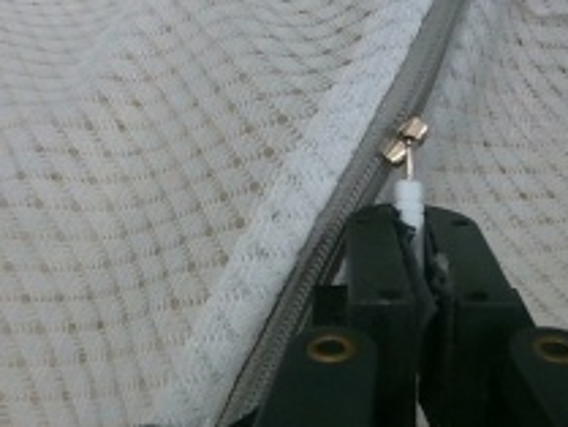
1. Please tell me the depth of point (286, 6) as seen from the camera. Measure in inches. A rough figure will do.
~7 inches
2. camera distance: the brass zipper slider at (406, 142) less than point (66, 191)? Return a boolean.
true
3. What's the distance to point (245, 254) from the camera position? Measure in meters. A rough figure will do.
~0.10 meters
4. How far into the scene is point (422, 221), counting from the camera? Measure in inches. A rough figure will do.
~4 inches
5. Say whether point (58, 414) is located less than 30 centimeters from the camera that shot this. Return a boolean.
true
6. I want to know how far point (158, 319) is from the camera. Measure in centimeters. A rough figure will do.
~14 centimeters
